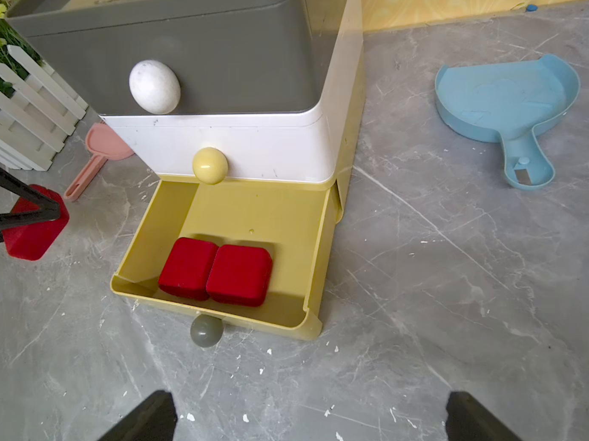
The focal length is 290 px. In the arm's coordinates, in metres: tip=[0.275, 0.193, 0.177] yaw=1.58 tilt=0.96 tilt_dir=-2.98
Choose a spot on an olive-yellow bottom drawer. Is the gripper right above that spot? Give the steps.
Olive-yellow bottom drawer: at (263, 206)
Where the gripper would land: (348, 406)
Offset right in the image ≈ -0.085 m
Offset up in the image ≈ 0.195 m
Image right, in the arm's axes = (cos(yaw), sin(yaw)) = (cos(1.58), sin(1.58)) = (-0.009, 1.000)
Image up, in the arm's axes = (-sin(yaw), cos(yaw)) = (-1.000, -0.009)
Move = offset right × image right + offset up × image up = -0.085 × (-0.009, 1.000) + 0.195 × (-1.000, -0.009) = (-0.194, -0.087) m
Goal = tip + move = (0.275, 0.193) + (-0.194, -0.087) = (0.081, 0.106) m
Distance to move = √((-0.194)² + (-0.087)²) = 0.213 m
Lined up (within 0.02 m)? 0.213 ≥ 0.02, so no
